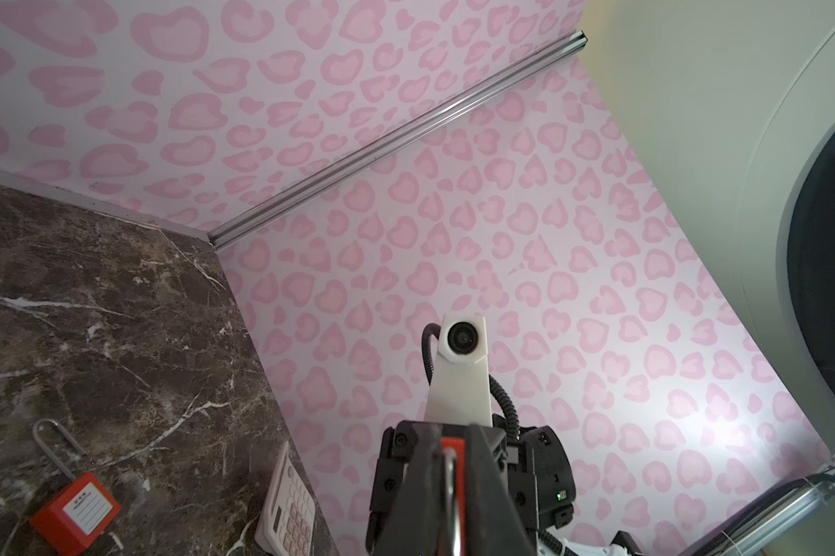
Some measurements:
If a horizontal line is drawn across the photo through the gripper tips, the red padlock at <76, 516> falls below it.
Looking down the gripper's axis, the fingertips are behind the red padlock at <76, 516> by 11 centimeters.
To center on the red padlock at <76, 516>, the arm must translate left.
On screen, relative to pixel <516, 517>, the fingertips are higher.
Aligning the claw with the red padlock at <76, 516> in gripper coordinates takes 31 centimeters to the left and 24 centimeters down.
